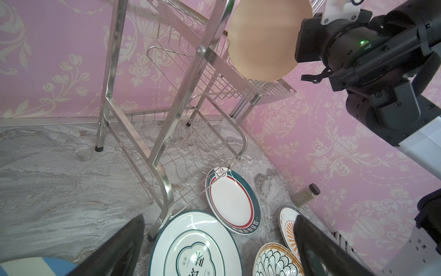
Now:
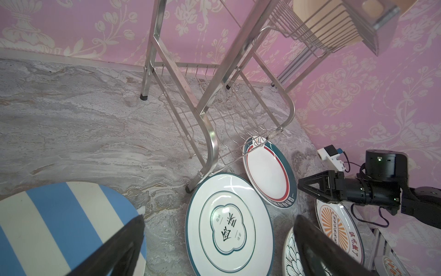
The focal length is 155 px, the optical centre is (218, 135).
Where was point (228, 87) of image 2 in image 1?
[188, 125]
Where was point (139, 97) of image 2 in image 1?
[93, 149]
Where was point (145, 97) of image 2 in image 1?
[101, 148]
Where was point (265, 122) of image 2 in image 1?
[227, 152]
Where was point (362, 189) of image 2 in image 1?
moved
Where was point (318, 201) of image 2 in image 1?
[281, 218]
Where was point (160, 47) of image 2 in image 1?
[112, 105]
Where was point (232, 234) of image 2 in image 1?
[201, 274]
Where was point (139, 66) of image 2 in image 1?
[94, 117]
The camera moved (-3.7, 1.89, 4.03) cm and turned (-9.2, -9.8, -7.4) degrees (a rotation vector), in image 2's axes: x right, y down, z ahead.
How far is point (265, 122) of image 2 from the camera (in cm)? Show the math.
Match in image 1: (227, 152)
Lens distortion: small
With the camera's turn undone = (227, 152) rotated by (9.2, 9.8, 7.4) degrees = (253, 130)
Shift in x = 253 − 265 = -12 px
Pixels from centre = 253 − 218 = 35 px
Depth = (focal length × move right − pixels from centre × move ahead) / shift = (155 × (-3.7) − 35 × 4.03) / (-12) = (-573.5 − 141.05) / (-12) = -714.55 / (-12) = 59.5 cm
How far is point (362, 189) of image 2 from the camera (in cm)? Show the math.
Match in image 1: it moved, so can't triangulate
Estimated depth ≈ 38.0 cm
